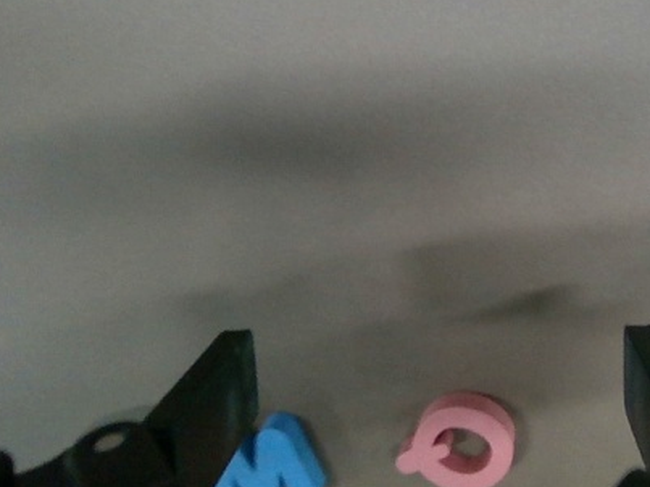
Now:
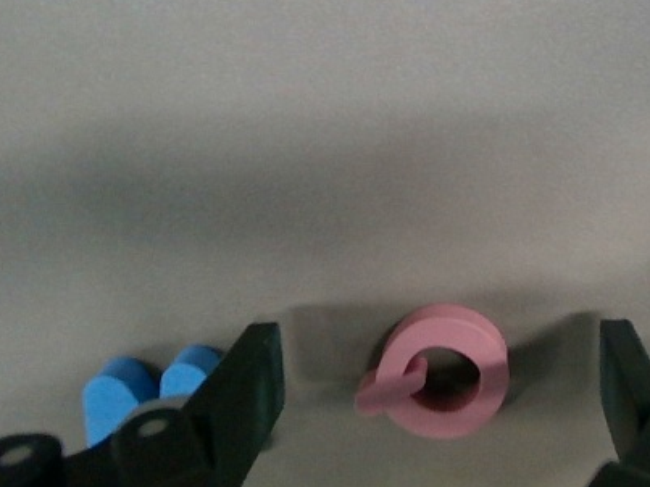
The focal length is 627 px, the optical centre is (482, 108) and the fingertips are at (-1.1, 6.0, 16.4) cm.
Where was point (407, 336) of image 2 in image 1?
[435, 418]
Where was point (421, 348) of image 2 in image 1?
[446, 427]
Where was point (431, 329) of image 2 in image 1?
[454, 414]
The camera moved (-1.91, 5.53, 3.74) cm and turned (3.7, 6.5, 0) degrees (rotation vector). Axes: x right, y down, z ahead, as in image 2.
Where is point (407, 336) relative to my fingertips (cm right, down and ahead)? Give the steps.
Match in image 1: (435, 418)
Lens distortion: small
With the camera's turn undone = (435, 418) rotated by (-3.7, -6.5, 0) degrees = (360, 476)
Disparity in y = 476 - 336 = 140 px
Pixels from centre = 476 - 108 = 368 px
Depth = (focal length * move down - pixels from centre * move ahead) / disparity = (627 * 5.53 - 368 * 3.74) / 140 = (3467.31 - 1376.32) / 140 = 2090.99 / 140 = 14.9 cm
Right of the camera = (x - centre x) * depth / focal length = (407 - 482) * 14.9 / 627 = -1.8 cm
Down from the camera = (y - centre y) * depth / focal length = (336 - 108) * 14.9 / 627 = 5.4 cm
Offset = (right, down, depth) - fingertips = (-1.8, 5.4, 14.9) - (-1.1, 6.0, 16.4) = (-0.7, -0.6, -1.5) cm
Would the fingertips close on that exact spot? yes
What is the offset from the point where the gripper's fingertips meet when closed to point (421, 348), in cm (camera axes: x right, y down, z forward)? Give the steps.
Match in image 1: (446, 427)
Lens distortion: small
With the camera's turn undone = (446, 427) rotated by (-3.7, -6.5, 0) degrees = (371, 485)
Disparity in y = 485 - 348 = 137 px
Pixels from centre = 485 - 108 = 377 px
Depth = (focal length * move down - pixels from centre * move ahead) / disparity = (627 * 5.53 - 377 * 3.74) / 137 = (3467.31 - 1409.98) / 137 = 2057.33 / 137 = 15.0 cm
Right of the camera = (x - centre x) * depth / focal length = (421 - 482) * 15.0 / 627 = -1.5 cm
Down from the camera = (y - centre y) * depth / focal length = (348 - 108) * 15.0 / 627 = 5.7 cm
Offset = (right, down, depth) - fingertips = (-1.5, 5.7, 15.0) - (-1.1, 6.0, 16.4) = (-0.4, -0.3, -1.4) cm
Would the fingertips close on that exact spot? yes
